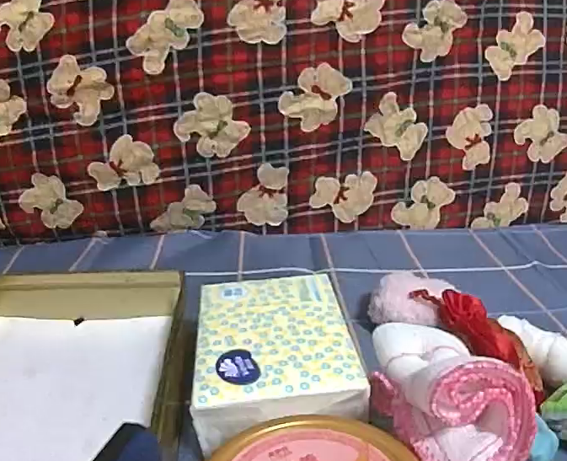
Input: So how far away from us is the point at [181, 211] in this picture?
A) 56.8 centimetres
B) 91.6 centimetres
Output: A) 56.8 centimetres
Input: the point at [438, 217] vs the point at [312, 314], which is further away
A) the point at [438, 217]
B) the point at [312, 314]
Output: A) the point at [438, 217]
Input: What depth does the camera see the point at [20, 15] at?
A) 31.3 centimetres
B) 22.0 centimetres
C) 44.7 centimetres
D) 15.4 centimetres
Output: C) 44.7 centimetres
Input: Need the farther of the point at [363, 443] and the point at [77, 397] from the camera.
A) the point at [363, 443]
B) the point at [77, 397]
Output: B) the point at [77, 397]
